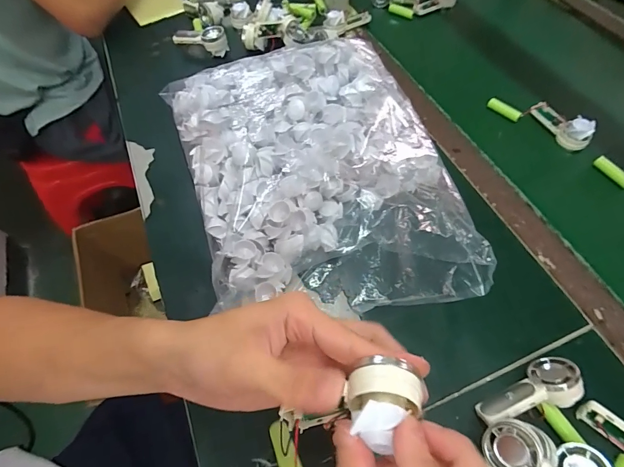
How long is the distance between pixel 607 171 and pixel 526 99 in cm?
18.1

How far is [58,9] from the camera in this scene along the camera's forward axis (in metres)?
0.60

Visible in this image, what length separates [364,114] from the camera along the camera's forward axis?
0.45 meters

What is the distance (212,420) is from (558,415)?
298 millimetres

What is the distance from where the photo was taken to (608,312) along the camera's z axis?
36.4 cm

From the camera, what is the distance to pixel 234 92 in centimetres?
46.2

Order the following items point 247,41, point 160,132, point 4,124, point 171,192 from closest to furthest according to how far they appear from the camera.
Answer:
point 171,192 → point 160,132 → point 247,41 → point 4,124

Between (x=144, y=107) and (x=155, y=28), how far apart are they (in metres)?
0.24

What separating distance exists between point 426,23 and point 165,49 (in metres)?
0.48

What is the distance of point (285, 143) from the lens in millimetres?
446

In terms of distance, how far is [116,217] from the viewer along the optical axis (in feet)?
2.81

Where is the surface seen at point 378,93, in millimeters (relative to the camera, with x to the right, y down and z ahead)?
(82, -172, 453)

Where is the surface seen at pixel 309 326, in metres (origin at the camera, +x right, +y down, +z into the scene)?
(-0.001, 0.054, 0.211)

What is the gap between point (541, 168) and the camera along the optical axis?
505 millimetres

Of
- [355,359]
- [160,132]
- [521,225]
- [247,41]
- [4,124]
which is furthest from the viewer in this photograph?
[4,124]

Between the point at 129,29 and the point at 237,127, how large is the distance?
0.43 metres

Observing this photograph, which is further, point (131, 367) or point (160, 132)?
point (160, 132)

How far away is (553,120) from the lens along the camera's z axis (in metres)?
0.51

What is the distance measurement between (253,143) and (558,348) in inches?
15.35

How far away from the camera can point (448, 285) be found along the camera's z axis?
383 millimetres

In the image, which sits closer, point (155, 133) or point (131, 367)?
point (131, 367)

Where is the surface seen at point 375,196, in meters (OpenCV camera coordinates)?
(0.077, -0.044, 0.436)

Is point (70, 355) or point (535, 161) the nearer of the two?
point (70, 355)
